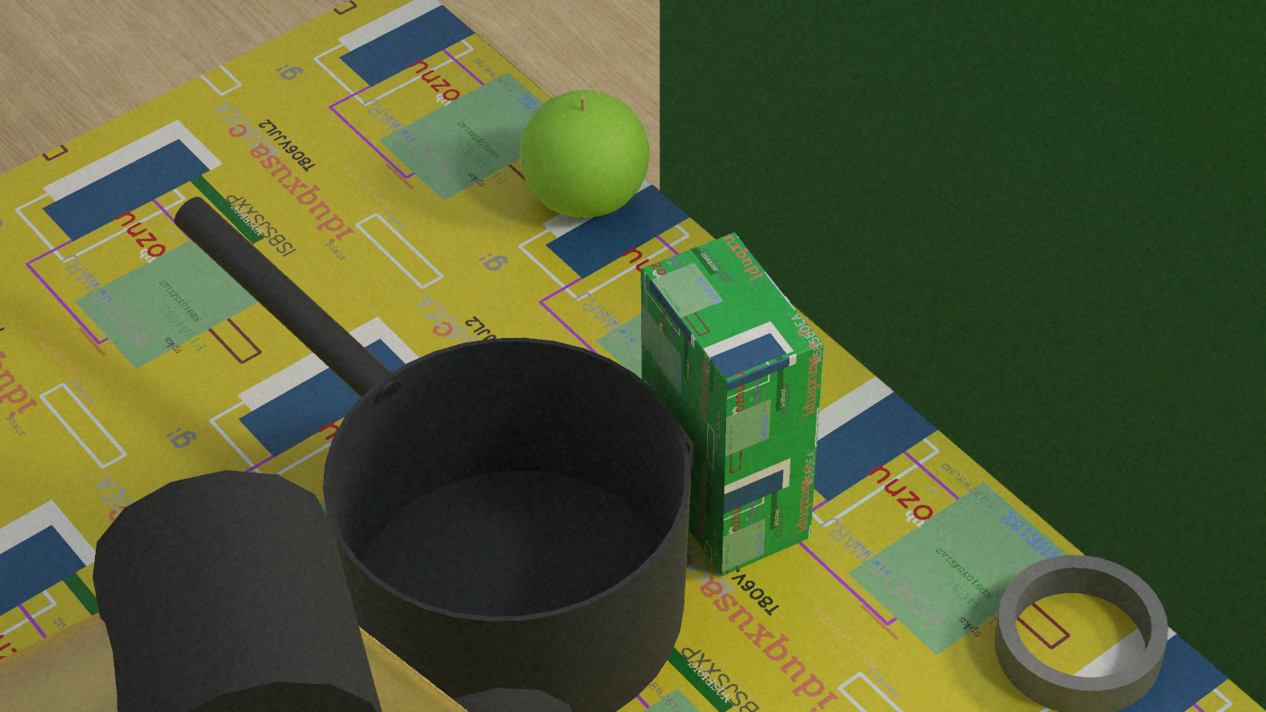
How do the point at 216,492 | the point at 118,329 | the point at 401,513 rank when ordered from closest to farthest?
the point at 216,492
the point at 401,513
the point at 118,329

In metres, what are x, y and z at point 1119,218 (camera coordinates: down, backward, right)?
(-0.093, -1.766, 0.327)

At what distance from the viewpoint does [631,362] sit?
1.636 m

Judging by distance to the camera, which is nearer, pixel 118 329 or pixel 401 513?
pixel 401 513

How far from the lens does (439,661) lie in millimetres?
1400

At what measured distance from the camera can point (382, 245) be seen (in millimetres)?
1706

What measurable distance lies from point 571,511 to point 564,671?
0.165m

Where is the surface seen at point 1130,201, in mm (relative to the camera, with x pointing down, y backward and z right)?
(-103, -1748, 331)

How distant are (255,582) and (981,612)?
582 millimetres

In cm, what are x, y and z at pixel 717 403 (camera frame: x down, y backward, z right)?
(2.6, -142.2, 4.6)

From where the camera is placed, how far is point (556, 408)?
5.017 feet

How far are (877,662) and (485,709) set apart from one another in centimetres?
31.9

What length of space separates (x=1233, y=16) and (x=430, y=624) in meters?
0.615

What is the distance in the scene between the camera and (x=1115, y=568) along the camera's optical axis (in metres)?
1.494

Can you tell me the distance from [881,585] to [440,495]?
0.266 meters

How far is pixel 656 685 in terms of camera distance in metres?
1.472

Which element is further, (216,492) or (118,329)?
(118,329)

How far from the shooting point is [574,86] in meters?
3.190

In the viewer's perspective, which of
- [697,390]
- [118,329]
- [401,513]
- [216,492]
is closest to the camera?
[216,492]

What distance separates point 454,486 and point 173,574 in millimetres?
522

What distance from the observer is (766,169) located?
2115mm

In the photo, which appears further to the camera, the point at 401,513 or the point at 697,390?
the point at 401,513

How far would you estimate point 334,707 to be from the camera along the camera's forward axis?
1.032m
